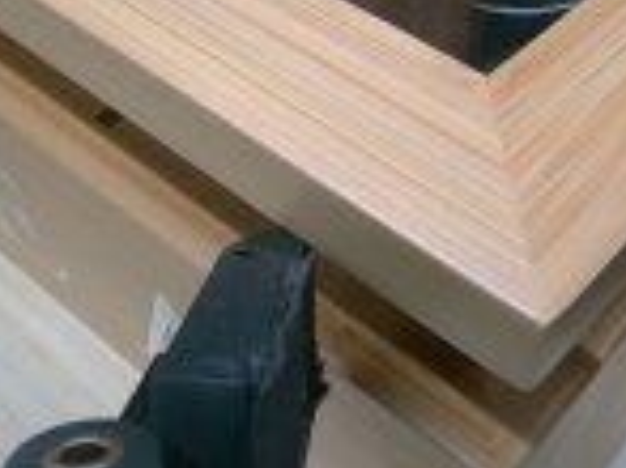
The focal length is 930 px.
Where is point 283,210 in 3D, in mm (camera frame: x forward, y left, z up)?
(95, 3, 2)

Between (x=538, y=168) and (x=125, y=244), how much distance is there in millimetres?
72

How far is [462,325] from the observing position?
3.32 inches

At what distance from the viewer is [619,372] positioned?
4.42 inches

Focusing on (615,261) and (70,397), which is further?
(70,397)

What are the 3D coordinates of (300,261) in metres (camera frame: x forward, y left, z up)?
(0.089, 0.001, -0.003)

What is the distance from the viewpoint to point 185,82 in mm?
93

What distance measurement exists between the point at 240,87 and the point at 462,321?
0.03 meters

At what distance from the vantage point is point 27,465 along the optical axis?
6.5cm

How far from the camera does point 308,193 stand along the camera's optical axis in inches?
3.46

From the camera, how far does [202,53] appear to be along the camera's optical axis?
9.5cm

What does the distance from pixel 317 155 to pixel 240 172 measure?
0.01 m

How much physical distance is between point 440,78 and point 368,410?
3.6 centimetres

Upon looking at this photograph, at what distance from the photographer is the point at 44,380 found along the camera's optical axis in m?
0.20

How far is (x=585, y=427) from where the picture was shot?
114mm

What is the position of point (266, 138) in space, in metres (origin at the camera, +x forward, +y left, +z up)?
(0.088, 0.004, 0.009)

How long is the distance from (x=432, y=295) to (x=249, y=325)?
0.72 inches

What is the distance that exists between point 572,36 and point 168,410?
58 mm

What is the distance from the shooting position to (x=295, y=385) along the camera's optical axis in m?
0.08

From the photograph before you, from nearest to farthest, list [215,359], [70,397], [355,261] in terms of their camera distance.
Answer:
[215,359]
[355,261]
[70,397]

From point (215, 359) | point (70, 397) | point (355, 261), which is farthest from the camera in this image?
point (70, 397)
